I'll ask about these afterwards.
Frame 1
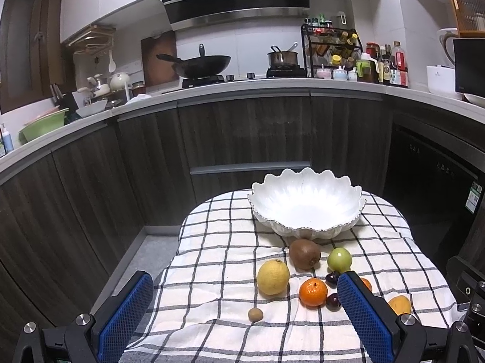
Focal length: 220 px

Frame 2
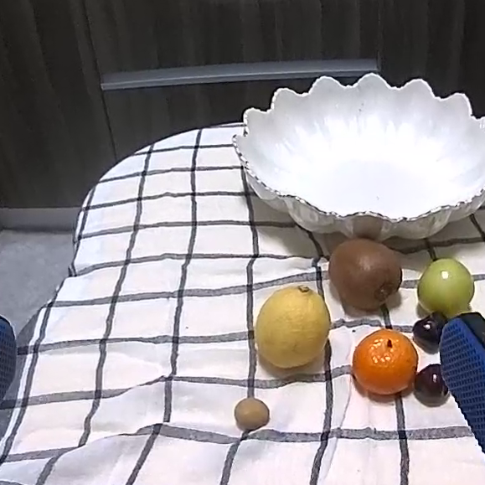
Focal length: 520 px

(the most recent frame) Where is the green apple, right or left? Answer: Right
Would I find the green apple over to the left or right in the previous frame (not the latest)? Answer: Right
